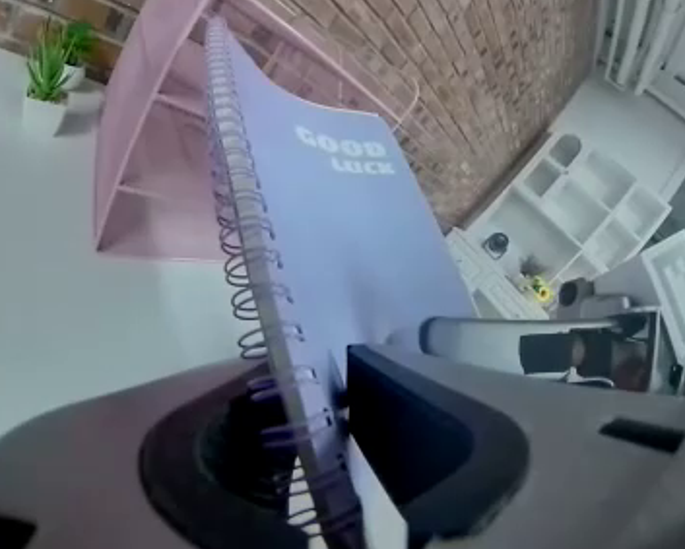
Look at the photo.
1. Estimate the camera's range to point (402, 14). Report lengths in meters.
0.557 m.
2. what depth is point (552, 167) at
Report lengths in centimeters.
183.0 cm.
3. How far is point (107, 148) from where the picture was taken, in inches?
8.4 in.
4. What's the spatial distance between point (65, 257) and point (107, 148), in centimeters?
11.2 cm.
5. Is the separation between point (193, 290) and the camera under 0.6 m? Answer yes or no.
Yes.
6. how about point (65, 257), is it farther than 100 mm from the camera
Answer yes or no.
Yes.
